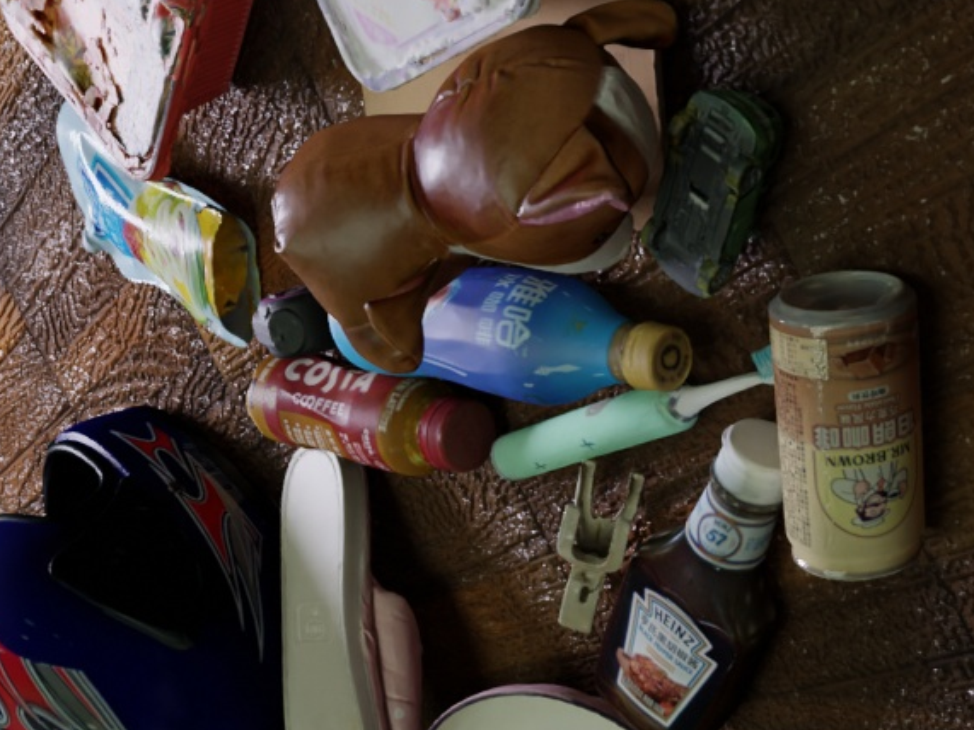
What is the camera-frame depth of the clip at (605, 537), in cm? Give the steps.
Edges: (633, 472), (588, 634)
Physical span across the line of sight ≈ 8.7 cm
Span in the image = √((633 - 588)² + (634 - 472)²) = 168 px
Focal length ≈ 1570 px
Distance from the camera = focal length · physical span / span in the image = 1570 · 8.7 / 168 = 81.3 cm
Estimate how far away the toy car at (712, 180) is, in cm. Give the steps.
Edges: (747, 91), (680, 287)
Physical span across the line of sight ≈ 8.6 cm
Span in the image = √((747 - 680)² + (287 - 91)²) = 207 px
Distance from the camera = focal length · physical span / span in the image = 1570 · 8.6 / 207 = 65.2 cm
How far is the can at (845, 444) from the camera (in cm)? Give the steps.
Edges: (839, 271), (859, 581)
Physical span across the line of sight ≈ 12.7 cm
Span in the image = √((859 - 839)² + (581 - 271)²) = 311 px
Distance from the camera = focal length · physical span / span in the image = 1570 · 12.7 / 311 = 64.1 cm
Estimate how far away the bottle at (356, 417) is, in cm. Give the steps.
Edges: (248, 390), (494, 442)
Physical span across the line of sight ≈ 14.3 cm
Span in the image = √((494 - 248)² + (442 - 390)²) = 251 px
Distance from the camera = focal length · physical span / span in the image = 1570 · 14.3 / 251 = 89.4 cm
